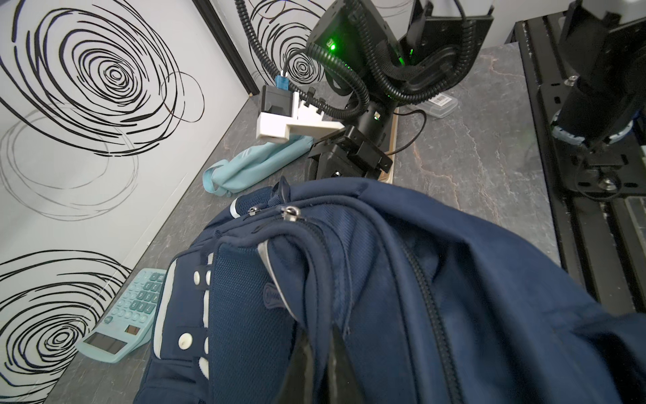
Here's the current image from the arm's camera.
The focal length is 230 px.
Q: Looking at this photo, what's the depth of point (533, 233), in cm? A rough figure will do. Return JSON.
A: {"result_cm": 26}
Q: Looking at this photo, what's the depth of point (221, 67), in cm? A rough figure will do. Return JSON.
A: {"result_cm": 70}
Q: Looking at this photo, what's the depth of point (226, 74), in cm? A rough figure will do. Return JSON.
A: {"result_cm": 72}
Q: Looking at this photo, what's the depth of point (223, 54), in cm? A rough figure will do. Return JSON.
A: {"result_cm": 71}
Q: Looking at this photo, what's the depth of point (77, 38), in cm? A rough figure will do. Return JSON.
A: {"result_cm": 43}
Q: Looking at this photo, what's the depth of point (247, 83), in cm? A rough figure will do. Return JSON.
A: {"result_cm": 77}
